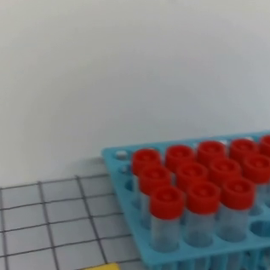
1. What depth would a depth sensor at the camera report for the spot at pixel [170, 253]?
47.7 centimeters.
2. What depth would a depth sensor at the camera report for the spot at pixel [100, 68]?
60.7 centimeters.
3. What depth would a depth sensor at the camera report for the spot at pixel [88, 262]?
54.4 centimeters.
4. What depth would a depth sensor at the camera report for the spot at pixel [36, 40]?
57.3 centimeters.
